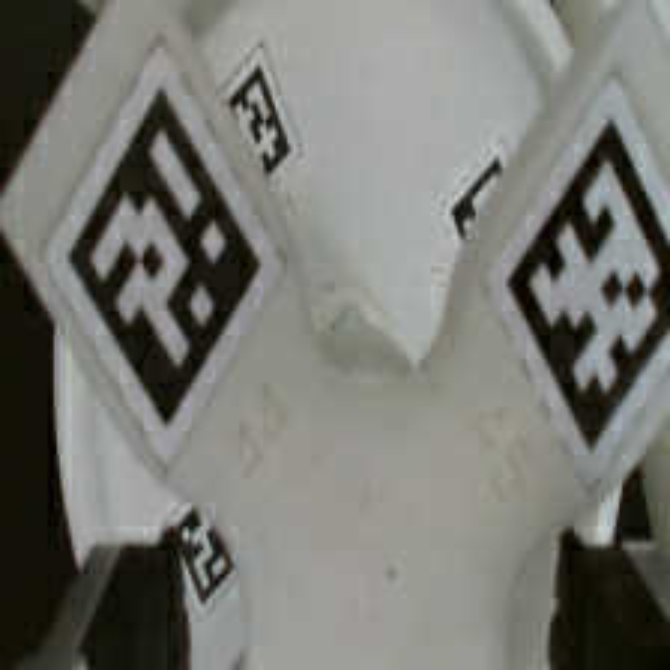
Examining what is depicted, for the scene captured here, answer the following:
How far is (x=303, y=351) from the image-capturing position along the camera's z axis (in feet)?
0.225

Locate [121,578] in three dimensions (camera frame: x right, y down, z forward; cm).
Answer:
(-3.3, 2.1, 7.2)

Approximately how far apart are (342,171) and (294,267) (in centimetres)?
10.9

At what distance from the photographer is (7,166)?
171mm

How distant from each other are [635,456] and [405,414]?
0.114 ft

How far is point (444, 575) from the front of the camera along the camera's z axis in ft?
0.236

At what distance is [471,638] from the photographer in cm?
7.3

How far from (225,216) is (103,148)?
0.018 m

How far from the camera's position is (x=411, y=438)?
0.230 ft

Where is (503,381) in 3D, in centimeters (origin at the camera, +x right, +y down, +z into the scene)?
(2.4, 0.4, 7.0)

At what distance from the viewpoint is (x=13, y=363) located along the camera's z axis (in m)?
0.177

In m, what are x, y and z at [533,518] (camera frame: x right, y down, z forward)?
(0.029, 0.016, 0.072)

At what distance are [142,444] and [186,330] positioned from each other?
1.2 cm

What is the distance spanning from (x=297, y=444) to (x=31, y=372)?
0.503 feet

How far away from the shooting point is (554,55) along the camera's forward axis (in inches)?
6.28

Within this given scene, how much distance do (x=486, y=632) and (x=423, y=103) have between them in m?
0.123

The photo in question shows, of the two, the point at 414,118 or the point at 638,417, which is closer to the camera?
the point at 638,417

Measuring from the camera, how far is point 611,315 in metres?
0.069

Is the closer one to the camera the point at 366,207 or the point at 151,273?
the point at 151,273

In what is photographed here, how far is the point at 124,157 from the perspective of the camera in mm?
66

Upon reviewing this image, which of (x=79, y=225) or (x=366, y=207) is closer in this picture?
(x=79, y=225)
